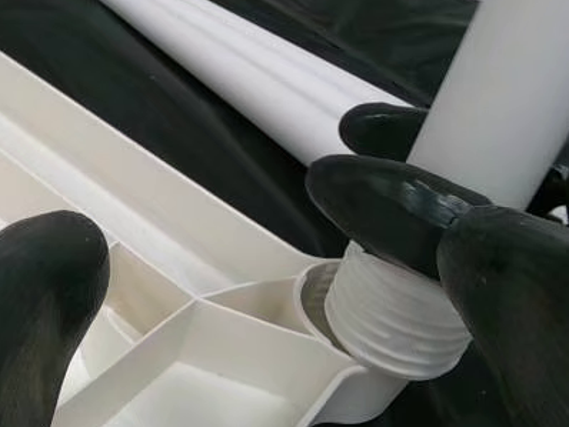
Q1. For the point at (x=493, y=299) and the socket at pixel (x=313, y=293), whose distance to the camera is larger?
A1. the socket at pixel (x=313, y=293)

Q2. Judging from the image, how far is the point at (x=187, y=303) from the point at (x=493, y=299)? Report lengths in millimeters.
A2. 126 mm

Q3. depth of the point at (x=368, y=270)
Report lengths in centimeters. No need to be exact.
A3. 19 cm

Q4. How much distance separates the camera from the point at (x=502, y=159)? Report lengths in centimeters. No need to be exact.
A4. 17 cm

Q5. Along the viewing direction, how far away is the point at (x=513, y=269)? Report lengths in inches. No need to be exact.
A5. 3 in

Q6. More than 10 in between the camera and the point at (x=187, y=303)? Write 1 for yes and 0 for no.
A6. 0

